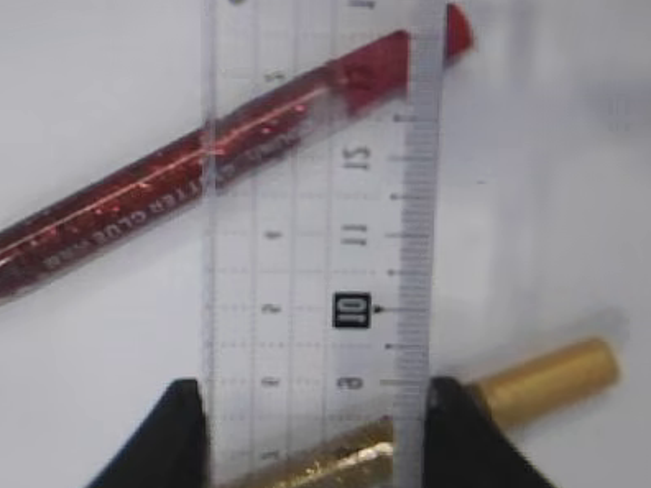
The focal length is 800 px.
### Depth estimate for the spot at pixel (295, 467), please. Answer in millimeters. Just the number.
122

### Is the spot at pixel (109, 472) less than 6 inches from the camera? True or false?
True

